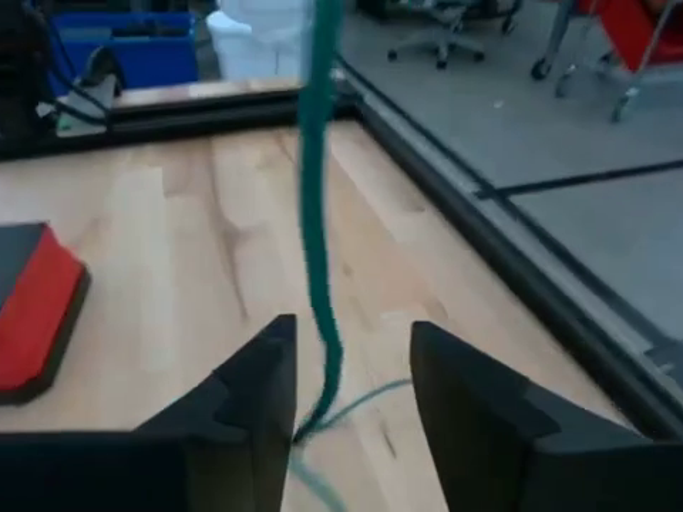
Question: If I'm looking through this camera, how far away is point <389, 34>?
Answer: Depth: 3.824m.

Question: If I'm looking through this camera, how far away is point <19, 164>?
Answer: Depth: 0.450m.

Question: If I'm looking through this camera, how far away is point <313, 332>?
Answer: Depth: 0.292m.

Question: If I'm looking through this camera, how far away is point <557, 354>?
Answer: Depth: 0.286m.

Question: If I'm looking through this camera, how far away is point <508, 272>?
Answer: Depth: 0.330m.

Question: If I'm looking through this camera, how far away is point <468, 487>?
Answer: Depth: 0.076m.

